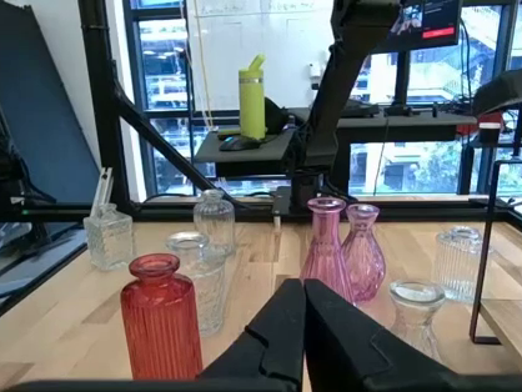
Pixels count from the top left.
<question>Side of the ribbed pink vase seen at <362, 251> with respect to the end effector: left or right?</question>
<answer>Right.</answer>
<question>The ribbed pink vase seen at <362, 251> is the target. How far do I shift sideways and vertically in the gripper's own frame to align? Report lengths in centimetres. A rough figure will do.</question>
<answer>Right 10 centimetres, then down 14 centimetres.</answer>
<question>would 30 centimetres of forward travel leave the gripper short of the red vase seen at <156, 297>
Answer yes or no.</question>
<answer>No.</answer>
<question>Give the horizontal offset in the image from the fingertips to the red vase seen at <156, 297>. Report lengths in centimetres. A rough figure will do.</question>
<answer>Left 9 centimetres.</answer>
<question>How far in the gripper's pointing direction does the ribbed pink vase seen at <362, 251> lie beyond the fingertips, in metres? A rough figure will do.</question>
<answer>~0.33 metres.</answer>
